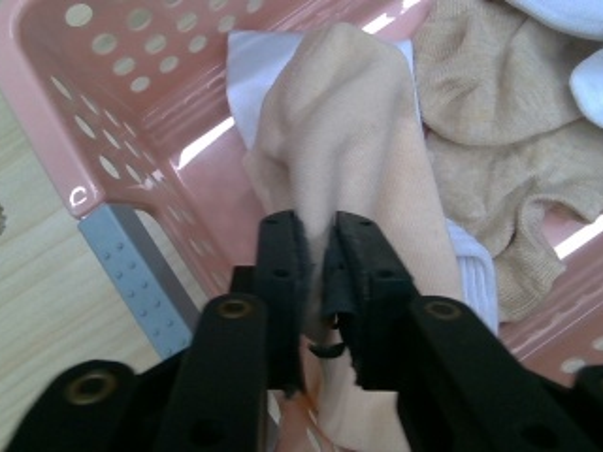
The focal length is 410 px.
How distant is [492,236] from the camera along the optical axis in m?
0.17

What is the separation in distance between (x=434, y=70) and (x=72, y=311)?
19.7 centimetres

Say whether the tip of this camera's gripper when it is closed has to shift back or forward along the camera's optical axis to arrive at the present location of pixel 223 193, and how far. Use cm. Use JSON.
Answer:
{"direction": "forward", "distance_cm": 7.3}

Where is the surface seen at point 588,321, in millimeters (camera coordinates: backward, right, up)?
(-178, 122, -40)

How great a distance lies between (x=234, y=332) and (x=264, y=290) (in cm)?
1.4

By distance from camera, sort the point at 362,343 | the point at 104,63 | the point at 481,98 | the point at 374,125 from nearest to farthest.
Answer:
the point at 362,343, the point at 374,125, the point at 104,63, the point at 481,98

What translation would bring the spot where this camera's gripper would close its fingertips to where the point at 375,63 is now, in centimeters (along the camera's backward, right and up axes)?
(-1.3, 1.9, 5.8)

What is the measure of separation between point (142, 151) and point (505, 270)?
0.16m

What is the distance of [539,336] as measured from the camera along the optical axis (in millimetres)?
180

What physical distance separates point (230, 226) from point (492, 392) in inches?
5.69

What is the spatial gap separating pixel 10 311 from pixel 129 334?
0.194 feet

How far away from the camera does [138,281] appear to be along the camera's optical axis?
0.10m

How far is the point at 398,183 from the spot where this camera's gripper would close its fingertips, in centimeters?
3.4

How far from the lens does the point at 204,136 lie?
0.619ft

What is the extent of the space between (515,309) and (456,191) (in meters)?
0.06

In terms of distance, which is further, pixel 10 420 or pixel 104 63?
pixel 10 420

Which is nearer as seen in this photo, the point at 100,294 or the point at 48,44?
the point at 48,44

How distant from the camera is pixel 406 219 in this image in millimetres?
121

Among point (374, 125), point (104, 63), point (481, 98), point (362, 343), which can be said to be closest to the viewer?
point (362, 343)

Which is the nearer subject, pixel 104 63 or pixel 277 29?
pixel 104 63

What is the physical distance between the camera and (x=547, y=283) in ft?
0.57

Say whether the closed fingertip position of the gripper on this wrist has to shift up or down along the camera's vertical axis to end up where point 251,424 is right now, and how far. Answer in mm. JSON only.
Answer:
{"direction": "down", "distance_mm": 16}

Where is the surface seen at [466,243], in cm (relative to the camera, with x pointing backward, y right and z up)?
(-16.2, 6.4, -0.7)

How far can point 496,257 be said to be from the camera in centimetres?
17.4

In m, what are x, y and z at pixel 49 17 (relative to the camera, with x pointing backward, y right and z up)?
(-0.119, -0.076, 0.063)

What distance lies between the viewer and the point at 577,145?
0.17 metres

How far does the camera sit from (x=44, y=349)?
0.18 meters
